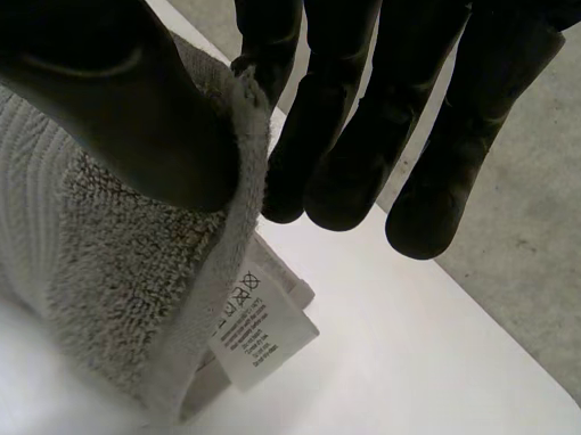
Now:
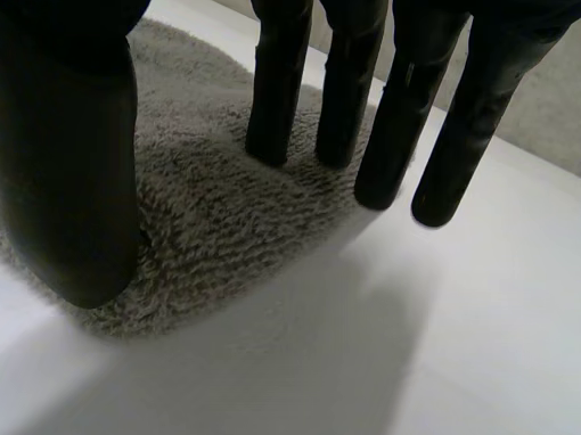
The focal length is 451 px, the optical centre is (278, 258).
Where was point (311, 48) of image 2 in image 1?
[281, 113]
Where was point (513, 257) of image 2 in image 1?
[306, 356]
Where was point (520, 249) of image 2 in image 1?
[319, 350]
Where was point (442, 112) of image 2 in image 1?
hidden
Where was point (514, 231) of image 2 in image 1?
[329, 334]
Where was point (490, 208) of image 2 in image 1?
[324, 310]
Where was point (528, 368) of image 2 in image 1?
out of view
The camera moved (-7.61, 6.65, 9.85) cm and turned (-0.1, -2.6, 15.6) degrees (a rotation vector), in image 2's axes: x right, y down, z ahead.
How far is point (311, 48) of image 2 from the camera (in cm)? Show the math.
Same point in image 1: (281, 113)
Lens distortion: small
With the camera's turn undone = (281, 113) rotated by (0.1, 2.6, -15.6) degrees = (262, 114)
Shift in y = 114 - 48 = 66 px
Pixels from centre = 114 - 258 = -144 px
Depth = (focal length * move down - pixels from centre * move ahead) / shift = (451 * 6.65 - (-144) * 9.85) / 66 = (2999.15 - (-1418.4)) / 66 = 4417.55 / 66 = 66.9 cm
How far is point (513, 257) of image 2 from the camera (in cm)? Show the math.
Same point in image 1: (306, 356)
Lens distortion: small
With the camera's turn undone = (306, 356) rotated by (0.1, 2.6, -15.6) degrees = (352, 342)
Shift in x = 352 - 513 = -161 px
Pixels from centre = 352 - 278 = 74 px
Depth = (focal length * move right - pixels from centre * move ahead) / shift = (451 * (-7.61) - 74 * 9.85) / (-161) = (-3432.11 - 728.9) / (-161) = -4161.01 / (-161) = 25.8 cm
